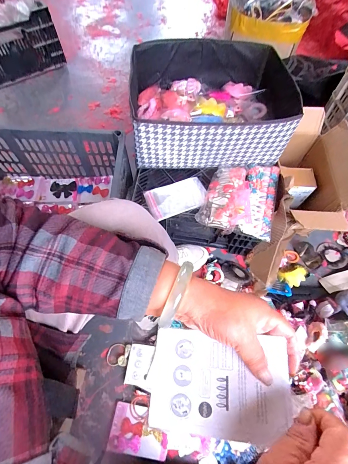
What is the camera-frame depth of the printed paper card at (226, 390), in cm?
26.1
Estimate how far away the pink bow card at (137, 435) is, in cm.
59.8
